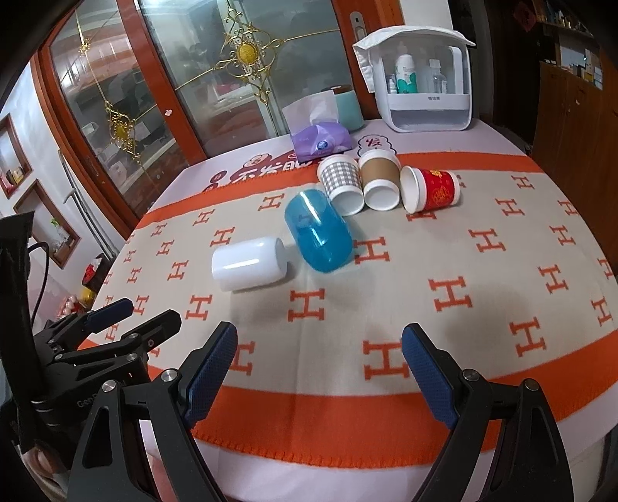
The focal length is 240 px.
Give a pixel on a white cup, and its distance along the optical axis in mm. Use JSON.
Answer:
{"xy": [250, 263], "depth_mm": 289}

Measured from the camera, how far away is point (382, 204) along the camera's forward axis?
35.4 centimetres

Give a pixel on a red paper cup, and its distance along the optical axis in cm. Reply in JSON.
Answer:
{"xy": [430, 190], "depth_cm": 29.6}

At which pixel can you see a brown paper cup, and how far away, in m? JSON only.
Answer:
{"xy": [380, 179], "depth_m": 0.326}

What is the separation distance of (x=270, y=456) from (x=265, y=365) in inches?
4.24

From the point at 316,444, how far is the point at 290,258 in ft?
0.81

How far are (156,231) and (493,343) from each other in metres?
0.74

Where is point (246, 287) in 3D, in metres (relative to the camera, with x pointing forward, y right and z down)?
(0.311, -0.098, 0.030)

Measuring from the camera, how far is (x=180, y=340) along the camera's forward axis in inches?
11.74

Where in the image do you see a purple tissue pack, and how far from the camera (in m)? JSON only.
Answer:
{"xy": [320, 139], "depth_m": 0.499}

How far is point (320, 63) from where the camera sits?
0.55 metres

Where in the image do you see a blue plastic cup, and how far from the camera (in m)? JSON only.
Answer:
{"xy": [319, 236], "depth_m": 0.283}

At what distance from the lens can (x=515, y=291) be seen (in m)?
0.22

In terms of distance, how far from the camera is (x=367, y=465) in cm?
16.0

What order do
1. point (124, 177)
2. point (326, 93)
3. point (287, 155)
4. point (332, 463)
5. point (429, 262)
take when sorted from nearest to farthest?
1. point (332, 463)
2. point (429, 262)
3. point (326, 93)
4. point (287, 155)
5. point (124, 177)

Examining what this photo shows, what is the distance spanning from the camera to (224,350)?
3.95 inches

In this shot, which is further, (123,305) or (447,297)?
(447,297)

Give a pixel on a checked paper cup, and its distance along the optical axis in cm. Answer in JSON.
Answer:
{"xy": [342, 181], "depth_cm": 34.0}

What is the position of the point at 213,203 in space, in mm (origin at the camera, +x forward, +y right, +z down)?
(521, -255, -150)

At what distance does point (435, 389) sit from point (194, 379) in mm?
94

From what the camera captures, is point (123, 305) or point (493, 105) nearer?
point (123, 305)

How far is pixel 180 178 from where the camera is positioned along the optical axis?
75.1 cm

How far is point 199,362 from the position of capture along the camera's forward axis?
82 mm
